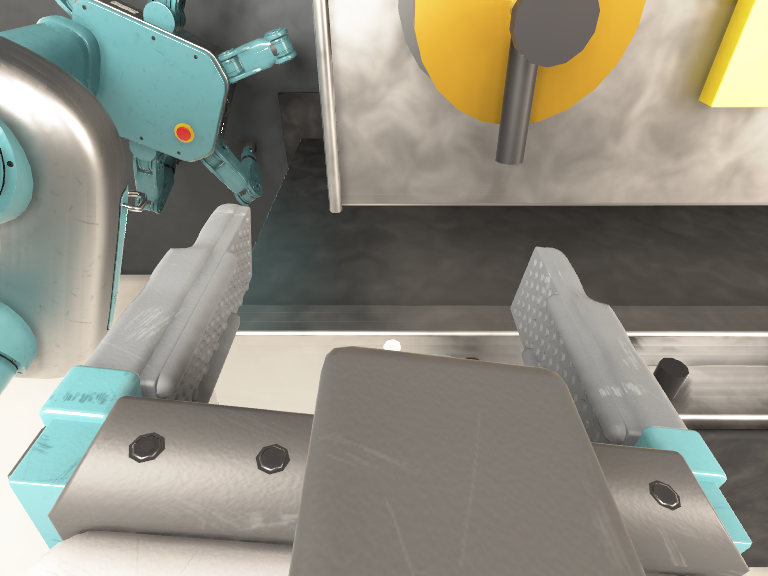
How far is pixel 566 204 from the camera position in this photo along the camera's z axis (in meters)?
0.574

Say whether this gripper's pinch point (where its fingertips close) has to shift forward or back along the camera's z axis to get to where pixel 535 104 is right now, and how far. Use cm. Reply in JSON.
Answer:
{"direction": "forward", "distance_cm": 21.7}

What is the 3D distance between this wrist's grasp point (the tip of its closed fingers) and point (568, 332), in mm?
64

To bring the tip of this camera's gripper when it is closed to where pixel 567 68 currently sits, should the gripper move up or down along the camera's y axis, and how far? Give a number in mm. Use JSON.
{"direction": "up", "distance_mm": 164}

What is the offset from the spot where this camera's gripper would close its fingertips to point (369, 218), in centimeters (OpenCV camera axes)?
(-3.3, -14.0, 81.3)

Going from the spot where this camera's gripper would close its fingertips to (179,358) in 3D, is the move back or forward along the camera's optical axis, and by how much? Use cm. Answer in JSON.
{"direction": "back", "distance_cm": 6.6}

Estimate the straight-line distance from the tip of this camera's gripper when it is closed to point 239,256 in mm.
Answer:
51

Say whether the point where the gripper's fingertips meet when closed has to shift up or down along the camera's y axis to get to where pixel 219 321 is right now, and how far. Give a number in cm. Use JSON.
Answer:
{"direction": "down", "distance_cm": 1.9}

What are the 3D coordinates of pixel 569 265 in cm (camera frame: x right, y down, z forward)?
(6.0, -0.7, 14.6)

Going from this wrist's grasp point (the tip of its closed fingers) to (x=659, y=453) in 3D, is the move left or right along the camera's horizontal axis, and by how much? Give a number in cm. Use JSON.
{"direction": "right", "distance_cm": 4.5}

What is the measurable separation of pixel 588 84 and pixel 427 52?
0.438ft

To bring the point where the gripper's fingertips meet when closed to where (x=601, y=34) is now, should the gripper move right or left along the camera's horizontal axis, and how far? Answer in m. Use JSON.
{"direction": "right", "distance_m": 0.163}

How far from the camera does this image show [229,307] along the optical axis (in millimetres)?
133

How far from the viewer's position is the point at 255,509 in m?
0.060

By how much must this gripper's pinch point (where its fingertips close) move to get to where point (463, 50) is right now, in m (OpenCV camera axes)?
(0.060, -0.175, 0.193)

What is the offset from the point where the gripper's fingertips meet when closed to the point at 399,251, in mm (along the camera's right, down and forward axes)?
(28, -60, 708)

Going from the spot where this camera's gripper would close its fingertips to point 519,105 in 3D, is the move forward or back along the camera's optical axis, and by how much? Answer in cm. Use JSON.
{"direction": "forward", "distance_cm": 19.7}

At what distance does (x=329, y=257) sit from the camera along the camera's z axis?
2.791 feet

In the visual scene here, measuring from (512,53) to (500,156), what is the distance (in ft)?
0.252

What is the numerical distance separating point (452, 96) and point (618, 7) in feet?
0.434
